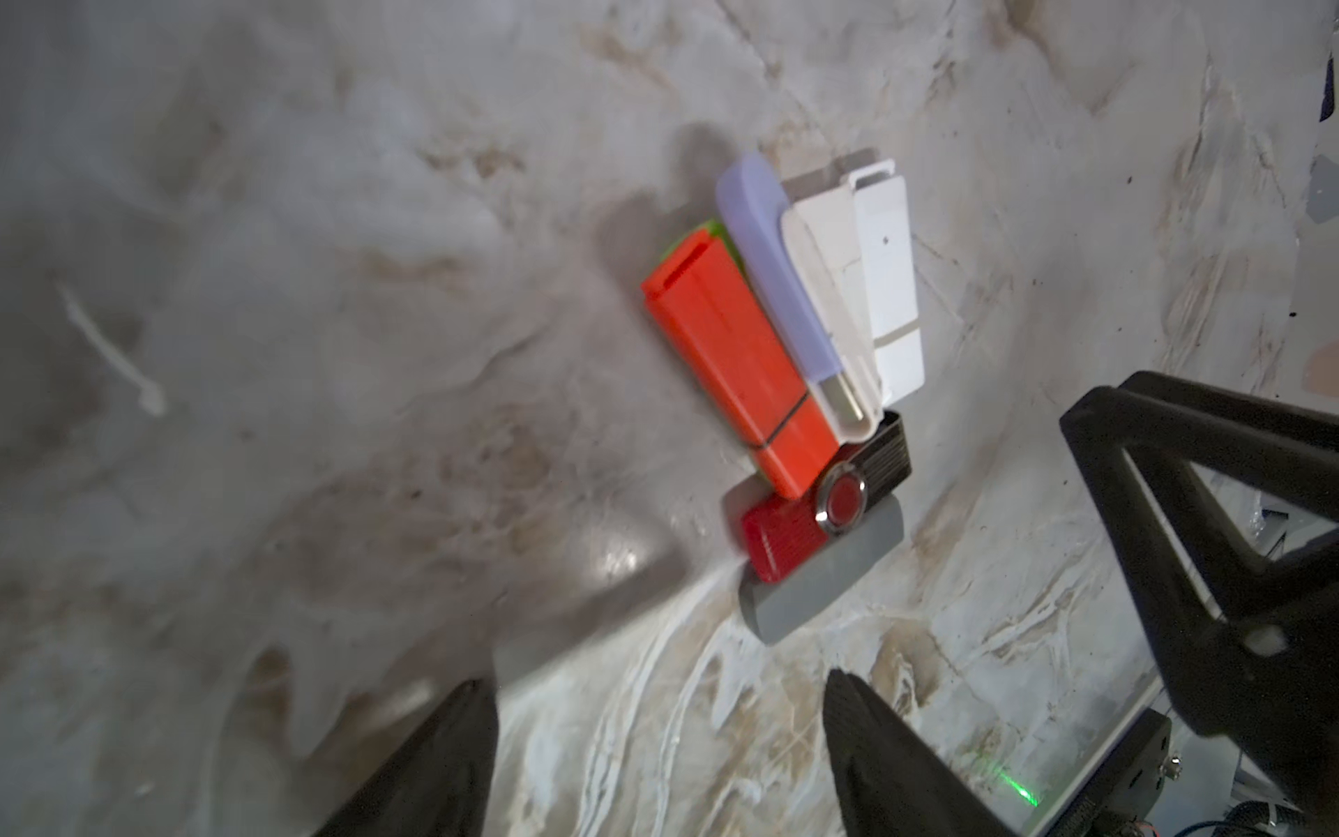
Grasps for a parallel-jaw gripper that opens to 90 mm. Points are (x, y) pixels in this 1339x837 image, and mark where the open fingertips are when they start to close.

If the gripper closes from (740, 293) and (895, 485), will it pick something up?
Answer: No

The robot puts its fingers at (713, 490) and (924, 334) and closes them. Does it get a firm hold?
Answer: Yes

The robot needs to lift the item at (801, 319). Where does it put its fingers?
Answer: [[688, 478], [929, 321]]

